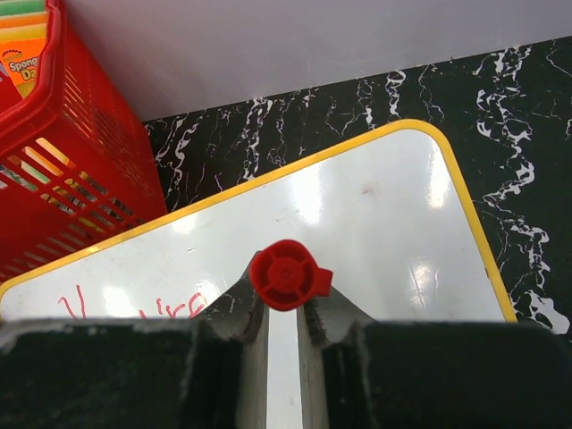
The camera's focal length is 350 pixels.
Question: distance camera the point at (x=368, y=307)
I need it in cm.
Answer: 21.2

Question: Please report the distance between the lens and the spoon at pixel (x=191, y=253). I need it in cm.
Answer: not found

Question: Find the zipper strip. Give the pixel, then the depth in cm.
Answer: zipper strip not visible

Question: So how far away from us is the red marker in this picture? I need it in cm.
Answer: 8.6

